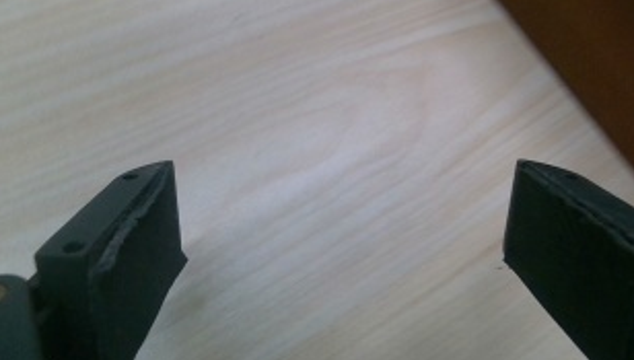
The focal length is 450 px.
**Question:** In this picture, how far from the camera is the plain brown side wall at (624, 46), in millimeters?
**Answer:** 142

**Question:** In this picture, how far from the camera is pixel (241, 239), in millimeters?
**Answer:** 132

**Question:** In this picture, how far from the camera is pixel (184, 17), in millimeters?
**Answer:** 154

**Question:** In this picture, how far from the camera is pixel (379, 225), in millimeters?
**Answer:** 139

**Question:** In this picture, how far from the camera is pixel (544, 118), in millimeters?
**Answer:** 161

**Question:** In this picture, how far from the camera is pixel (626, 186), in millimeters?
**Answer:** 157

